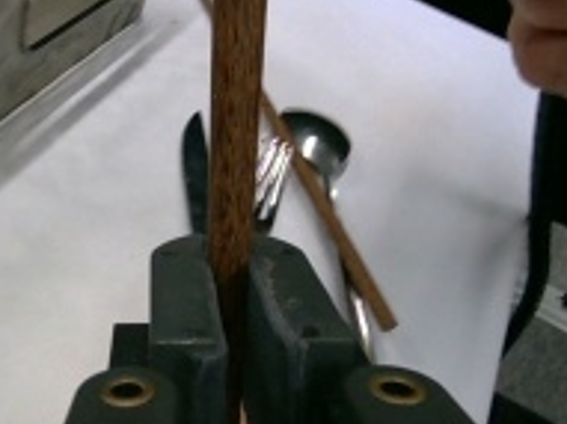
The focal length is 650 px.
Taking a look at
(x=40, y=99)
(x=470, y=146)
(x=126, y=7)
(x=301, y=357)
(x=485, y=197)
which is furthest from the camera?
(x=470, y=146)

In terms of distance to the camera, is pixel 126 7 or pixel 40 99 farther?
pixel 126 7

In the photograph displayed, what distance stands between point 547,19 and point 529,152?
0.253m

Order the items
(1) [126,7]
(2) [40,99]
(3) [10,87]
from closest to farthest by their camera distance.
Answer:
1. (3) [10,87]
2. (2) [40,99]
3. (1) [126,7]

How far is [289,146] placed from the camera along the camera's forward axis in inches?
12.72

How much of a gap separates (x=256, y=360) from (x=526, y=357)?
1.228m

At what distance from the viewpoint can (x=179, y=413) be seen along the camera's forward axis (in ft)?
0.224

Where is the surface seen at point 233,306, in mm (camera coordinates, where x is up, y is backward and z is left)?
(-15, -103, 8)

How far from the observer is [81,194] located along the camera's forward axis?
0.265 m

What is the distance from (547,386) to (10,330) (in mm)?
1150

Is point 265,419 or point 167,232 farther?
point 167,232

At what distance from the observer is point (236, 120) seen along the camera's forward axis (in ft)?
0.308

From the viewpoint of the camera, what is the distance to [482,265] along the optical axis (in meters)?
0.330

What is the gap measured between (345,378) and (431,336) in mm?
224

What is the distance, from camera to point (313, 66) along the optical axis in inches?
15.22

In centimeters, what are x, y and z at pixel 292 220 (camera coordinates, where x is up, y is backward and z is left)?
(-0.4, -30.2, -0.3)

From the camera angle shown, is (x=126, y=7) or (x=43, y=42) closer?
(x=43, y=42)

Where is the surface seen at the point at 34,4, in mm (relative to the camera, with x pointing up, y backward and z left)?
(83, -246, 99)

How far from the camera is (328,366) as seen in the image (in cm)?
7.7

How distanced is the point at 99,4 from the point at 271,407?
26.3 centimetres

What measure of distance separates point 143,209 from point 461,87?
241mm

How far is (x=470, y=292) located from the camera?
0.315 meters

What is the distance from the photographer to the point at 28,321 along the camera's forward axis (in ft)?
0.721
